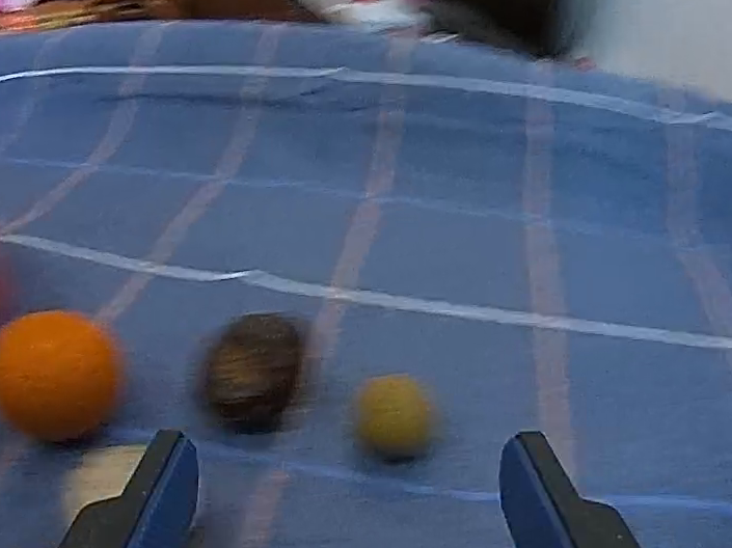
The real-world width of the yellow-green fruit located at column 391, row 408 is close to 25mm.
